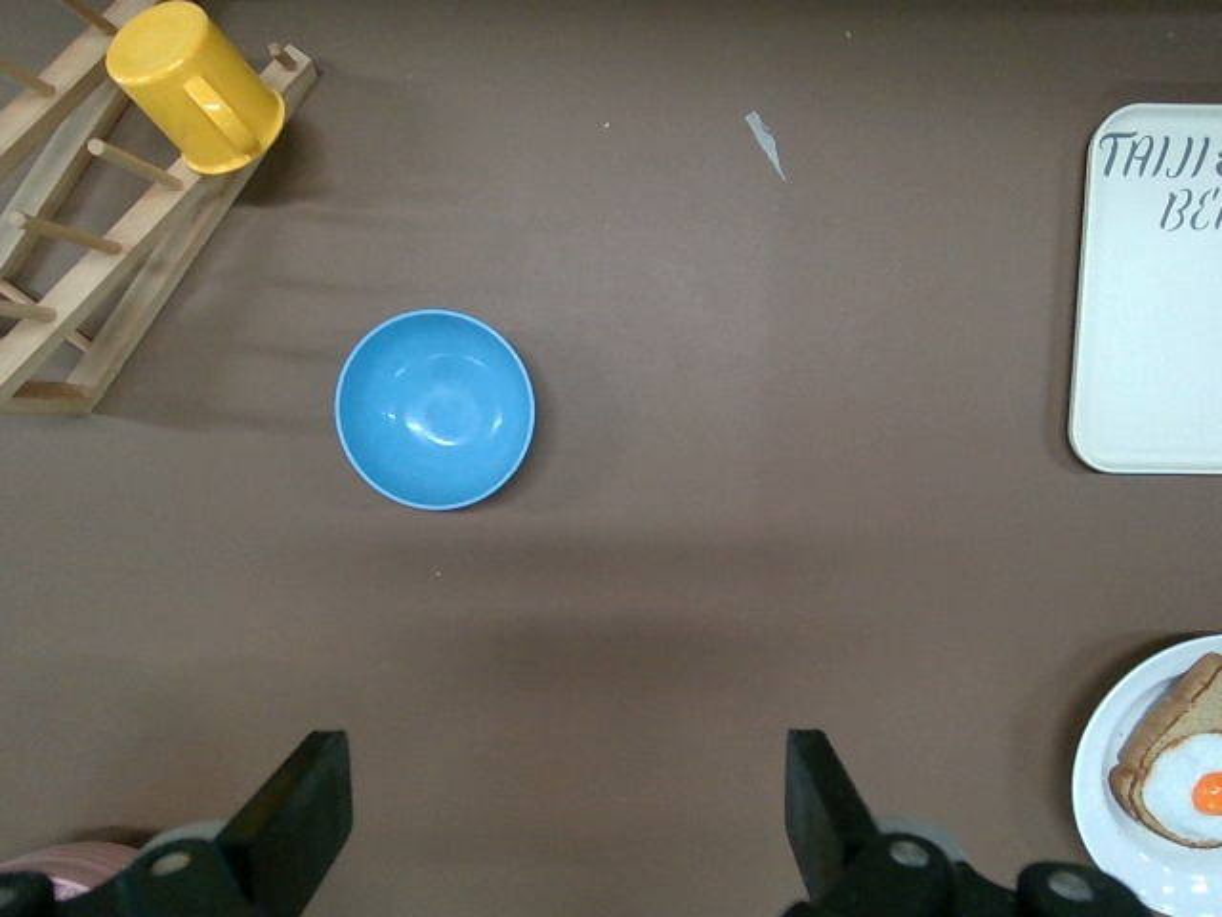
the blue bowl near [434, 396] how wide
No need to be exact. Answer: 13 centimeters.
